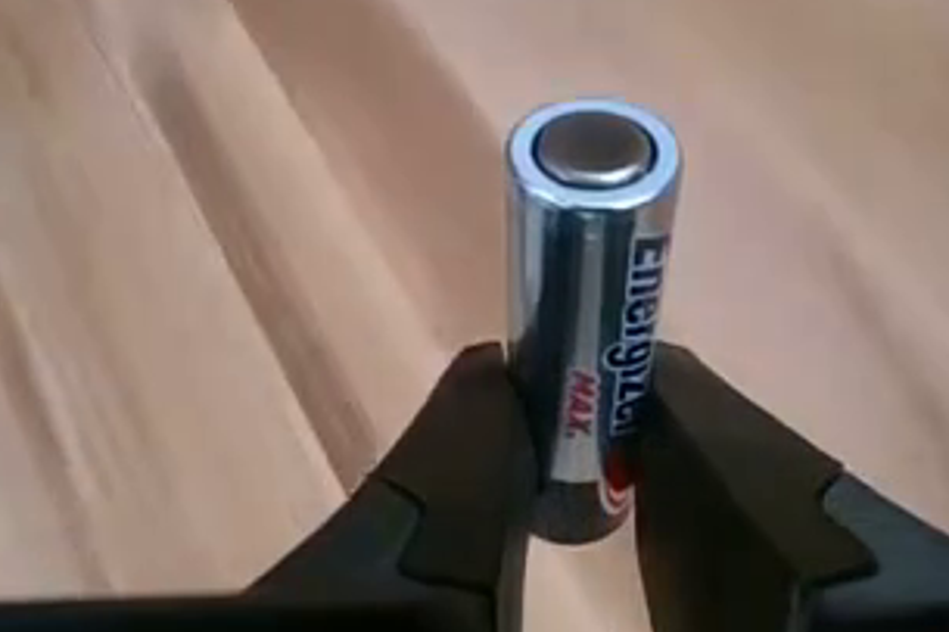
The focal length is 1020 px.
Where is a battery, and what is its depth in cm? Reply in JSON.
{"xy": [589, 154], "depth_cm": 8.2}
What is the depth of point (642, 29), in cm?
23.5
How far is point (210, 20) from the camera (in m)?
0.317
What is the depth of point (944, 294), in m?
0.191
